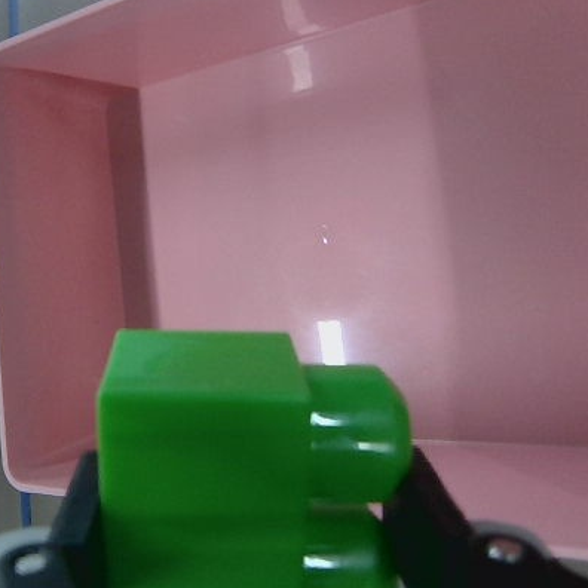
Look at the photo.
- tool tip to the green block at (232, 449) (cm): 3.9
